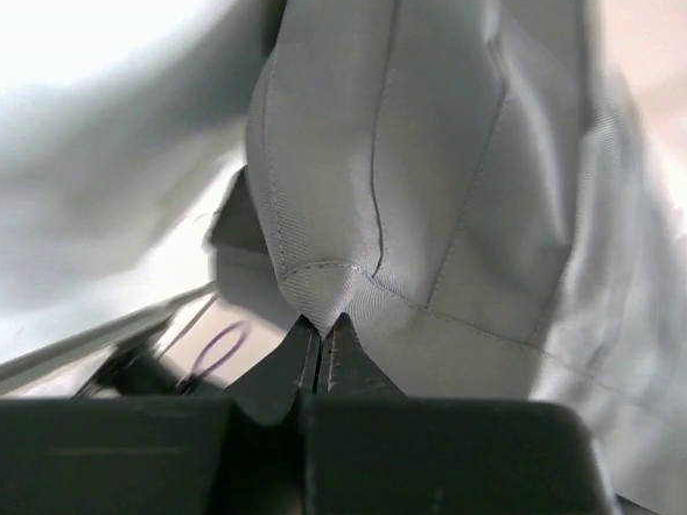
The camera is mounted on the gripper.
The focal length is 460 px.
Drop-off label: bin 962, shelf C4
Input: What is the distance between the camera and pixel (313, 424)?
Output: 33 millimetres
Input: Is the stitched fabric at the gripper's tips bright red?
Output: No, it's grey.
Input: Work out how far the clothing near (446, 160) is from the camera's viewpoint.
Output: 178 millimetres
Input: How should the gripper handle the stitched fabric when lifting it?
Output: Pinch a fold firmly and lift slowly so the fabric doesn't slip or snag.
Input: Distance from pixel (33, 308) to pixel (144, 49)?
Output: 138 millimetres
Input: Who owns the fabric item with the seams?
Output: I can't tell from the photo who owns it.
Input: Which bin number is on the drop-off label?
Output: Bin 962
